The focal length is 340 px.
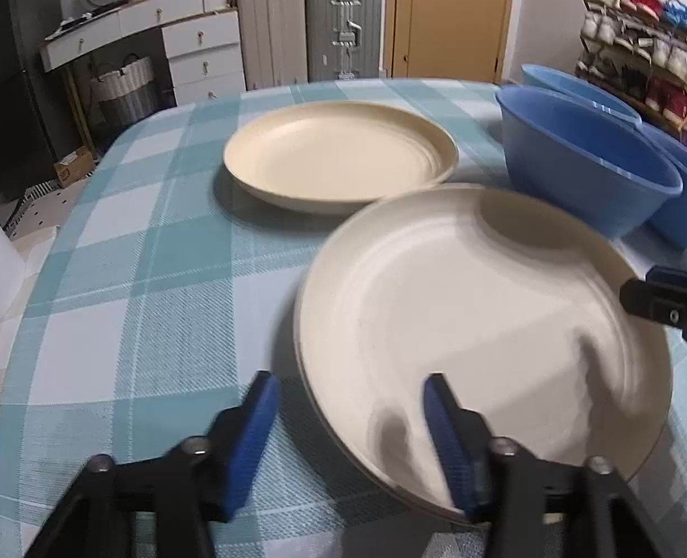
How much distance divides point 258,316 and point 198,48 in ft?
6.106

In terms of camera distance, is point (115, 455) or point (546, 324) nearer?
point (115, 455)

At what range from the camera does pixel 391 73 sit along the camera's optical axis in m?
2.368

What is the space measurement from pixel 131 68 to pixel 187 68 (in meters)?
0.347

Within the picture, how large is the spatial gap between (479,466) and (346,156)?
13.07 inches

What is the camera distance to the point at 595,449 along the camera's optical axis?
0.130 metres

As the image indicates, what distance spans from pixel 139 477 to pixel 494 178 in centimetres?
38.5

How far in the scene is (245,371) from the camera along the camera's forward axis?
0.619 ft

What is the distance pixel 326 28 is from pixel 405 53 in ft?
3.509

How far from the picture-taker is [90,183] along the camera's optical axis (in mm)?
359

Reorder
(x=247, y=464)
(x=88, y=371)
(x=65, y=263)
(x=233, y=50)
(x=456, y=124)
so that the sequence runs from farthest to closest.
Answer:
(x=233, y=50) > (x=456, y=124) > (x=65, y=263) > (x=88, y=371) > (x=247, y=464)

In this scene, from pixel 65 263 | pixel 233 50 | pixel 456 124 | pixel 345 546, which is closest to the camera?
pixel 345 546

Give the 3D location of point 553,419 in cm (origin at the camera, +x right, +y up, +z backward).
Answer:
(11.6, -7.7, -15.0)

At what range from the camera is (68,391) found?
6.58 inches

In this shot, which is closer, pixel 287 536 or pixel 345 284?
pixel 287 536

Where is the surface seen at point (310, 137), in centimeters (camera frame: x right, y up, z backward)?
(-3.9, 16.6, -37.5)

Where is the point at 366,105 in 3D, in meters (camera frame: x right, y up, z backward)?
(0.029, 0.220, -0.393)

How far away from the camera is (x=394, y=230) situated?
0.777 feet

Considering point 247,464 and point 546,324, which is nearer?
point 247,464

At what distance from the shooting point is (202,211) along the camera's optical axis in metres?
0.295

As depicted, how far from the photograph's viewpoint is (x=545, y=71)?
0.404 metres

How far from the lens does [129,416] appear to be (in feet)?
0.535

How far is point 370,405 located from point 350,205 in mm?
149
